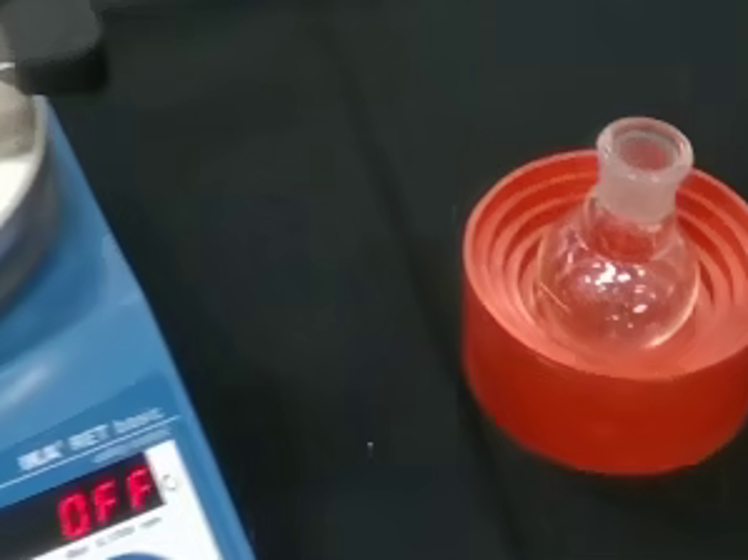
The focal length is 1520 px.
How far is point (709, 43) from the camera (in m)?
0.621
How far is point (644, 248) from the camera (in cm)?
46.1
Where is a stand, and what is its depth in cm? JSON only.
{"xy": [609, 421], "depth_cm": 45.9}
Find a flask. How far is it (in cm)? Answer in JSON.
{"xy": [624, 271], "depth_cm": 46.4}
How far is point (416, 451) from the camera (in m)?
0.490
